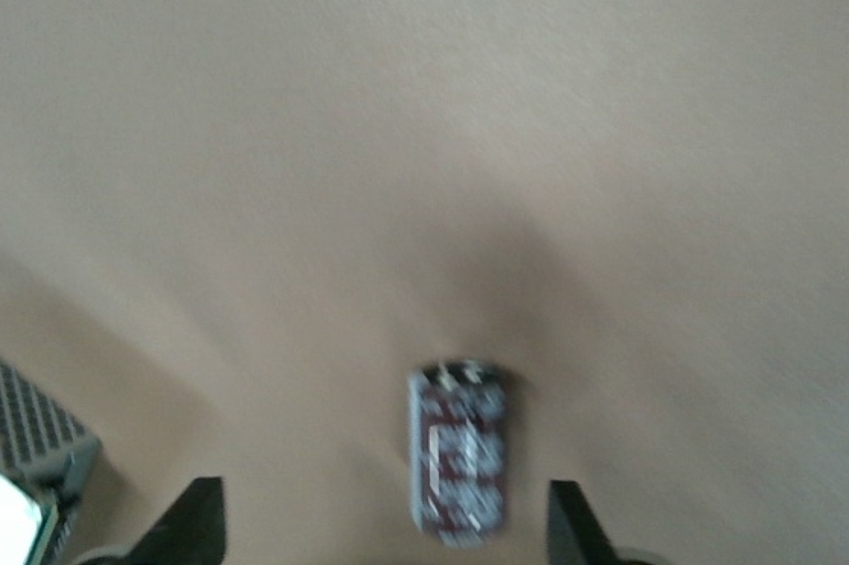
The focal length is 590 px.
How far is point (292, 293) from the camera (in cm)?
20.0
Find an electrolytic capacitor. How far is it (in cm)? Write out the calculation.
Location: (460, 453)
Endpoints: (458, 360), (458, 546)
Span in the image = 546 − 360 = 186 px
Real span ≈ 5.4 cm
Depth = focal length × real span / span in the image = 590 × 5.4 / 186 = 17.1 cm
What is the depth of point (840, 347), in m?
0.155
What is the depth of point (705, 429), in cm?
17.0
